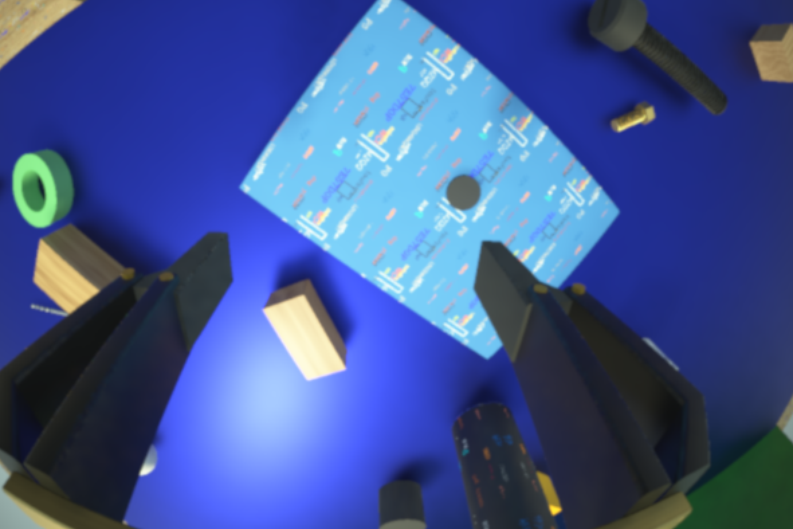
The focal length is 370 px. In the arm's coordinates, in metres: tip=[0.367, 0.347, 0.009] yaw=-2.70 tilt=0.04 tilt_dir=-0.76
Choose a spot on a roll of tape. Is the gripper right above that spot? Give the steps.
Roll of tape: at (54, 184)
Going straight down, the gripper lands at: (356, 222)
Error right in the picture ≈ -0.209 m
Error up in the picture ≈ 0.020 m
Picture right, in the arm's axes = (cos(yaw), sin(yaw)) = (cos(-2.70), sin(-2.70)) = (-0.904, -0.427)
Picture up, in the arm's axes = (-sin(yaw), cos(yaw)) = (0.427, -0.904)
Move = error right × picture right + error up × picture up = -0.209 × (-0.904, -0.427) + 0.020 × (0.427, -0.904) = (0.197, 0.071) m
New position = tip + move = (0.367, 0.347) + (0.197, 0.071) = (0.564, 0.418) m
Distance to move = √(0.197² + 0.071²) = 0.209 m
Lined up (within 0.02 m)? 0.209 ≥ 0.02, so no
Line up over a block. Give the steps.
Block: at (306, 329)
Going straight down, the gripper lands at: (356, 222)
Error right in the picture ≈ -0.028 m
Error up in the picture ≈ -0.066 m
Picture right, in the arm's axes = (cos(yaw), sin(yaw)) = (cos(-2.70), sin(-2.70)) = (-0.904, -0.427)
Picture up, in the arm's axes = (-sin(yaw), cos(yaw)) = (0.427, -0.904)
Move = error right × picture right + error up × picture up = -0.028 × (-0.904, -0.427) + (-0.066) × (0.427, -0.904) = (-0.003, 0.072) m
New position = tip + move = (0.367, 0.347) + (-0.003, 0.072) = (0.364, 0.419) m
Distance to move = √((-0.003)² + 0.072²) = 0.072 m
Lined up already (within 0.02 m)? 0.072 ≥ 0.02, so no
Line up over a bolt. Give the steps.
Bolt: at (625, 26)
Going straight down, the gripper lands at: (356, 222)
Error right in the picture ≈ 0.143 m
Error up in the picture ≈ 0.125 m
Picture right, in the arm's axes = (cos(yaw), sin(yaw)) = (cos(-2.70), sin(-2.70)) = (-0.904, -0.427)
Picture up, in the arm's axes = (-sin(yaw), cos(yaw)) = (0.427, -0.904)
Move = error right × picture right + error up × picture up = 0.143 × (-0.904, -0.427) + 0.125 × (0.427, -0.904) = (-0.076, -0.174) m
New position = tip + move = (0.367, 0.347) + (-0.076, -0.174) = (0.291, 0.173) m
Distance to move = √((-0.076)² + (-0.174)²) = 0.190 m
Lined up already (within 0.02 m)? 0.190 ≥ 0.02, so no
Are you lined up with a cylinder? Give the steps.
Cylinder: at (400, 509)
Going straight down, the gripper lands at: (356, 222)
Error right in the picture ≈ 0.049 m
Error up in the picture ≈ -0.266 m
Picture right, in the arm's axes = (cos(yaw), sin(yaw)) = (cos(-2.70), sin(-2.70)) = (-0.904, -0.427)
Picture up, in the arm's axes = (-sin(yaw), cos(yaw)) = (0.427, -0.904)
Move = error right × picture right + error up × picture up = 0.049 × (-0.904, -0.427) + (-0.266) × (0.427, -0.904) = (-0.158, 0.220) m
New position = tip + move = (0.367, 0.347) + (-0.158, 0.220) = (0.209, 0.567) m
Distance to move = √((-0.158)² + 0.220²) = 0.271 m
Lined up (within 0.02 m)? 0.271 ≥ 0.02, so no
